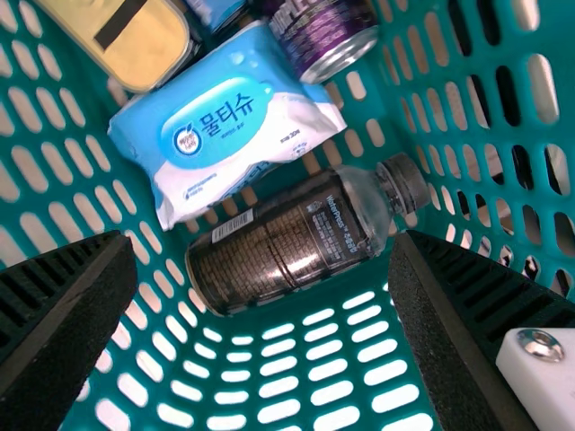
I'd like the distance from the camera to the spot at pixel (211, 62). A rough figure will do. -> 0.22 metres
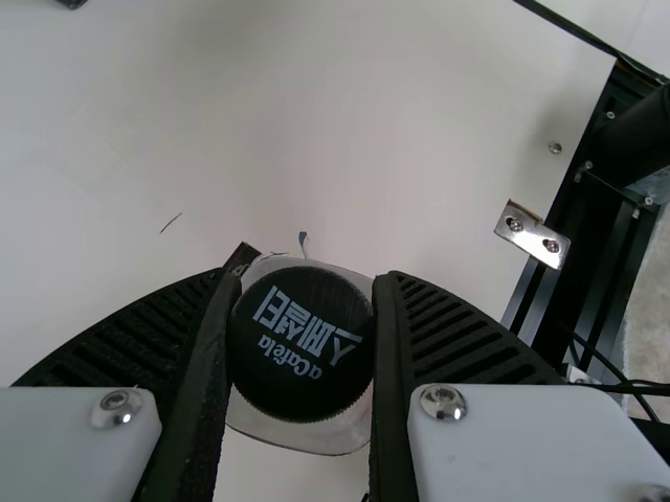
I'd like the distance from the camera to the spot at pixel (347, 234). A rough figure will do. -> 0.35 metres
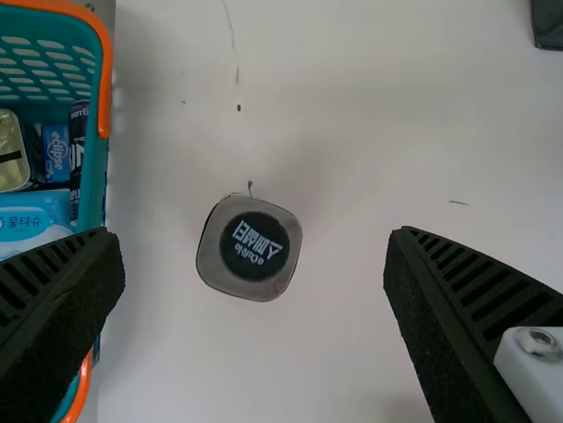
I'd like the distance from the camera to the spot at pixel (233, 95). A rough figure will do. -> 0.38 metres
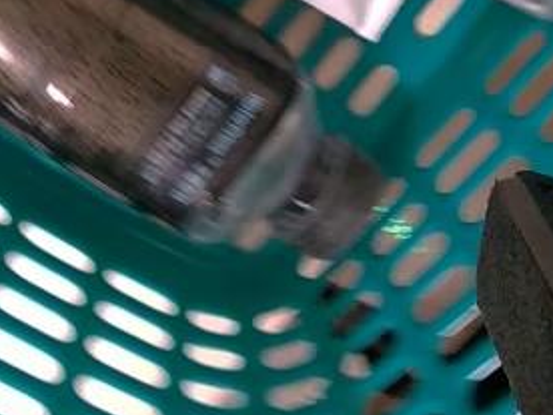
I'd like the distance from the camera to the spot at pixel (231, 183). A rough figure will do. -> 0.23 metres
